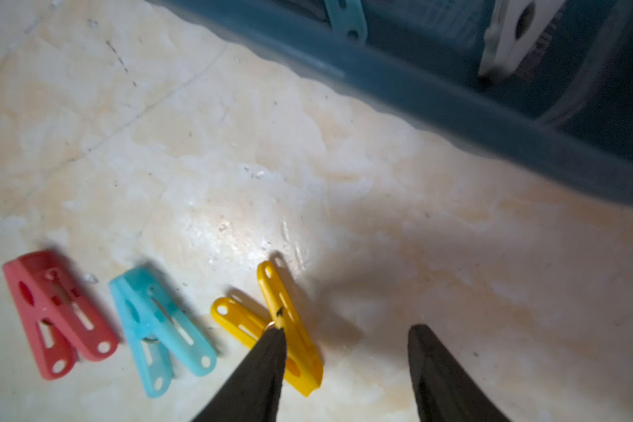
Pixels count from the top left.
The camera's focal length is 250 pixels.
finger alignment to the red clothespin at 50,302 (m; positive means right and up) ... (-0.130, 0.004)
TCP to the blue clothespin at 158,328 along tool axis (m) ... 0.011
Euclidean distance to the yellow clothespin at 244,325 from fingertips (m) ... 0.046
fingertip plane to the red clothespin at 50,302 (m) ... 0.016
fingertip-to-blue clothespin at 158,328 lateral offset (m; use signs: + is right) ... -0.081
